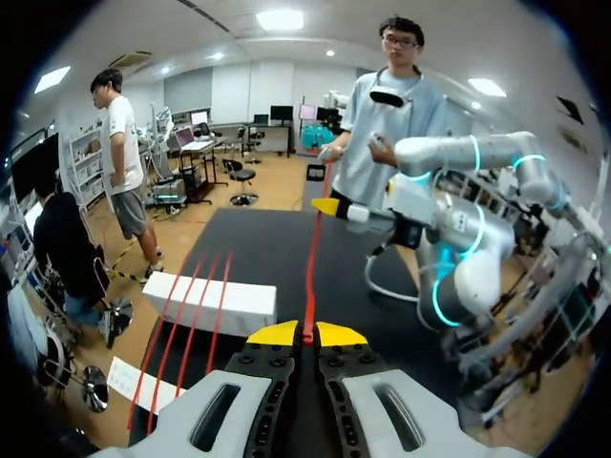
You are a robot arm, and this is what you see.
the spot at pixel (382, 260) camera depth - 61.9 cm
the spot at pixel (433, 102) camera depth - 54.2 cm
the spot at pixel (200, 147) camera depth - 190.6 cm
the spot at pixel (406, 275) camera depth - 56.9 cm
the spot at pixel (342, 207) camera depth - 30.4 cm
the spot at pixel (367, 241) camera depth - 69.0 cm
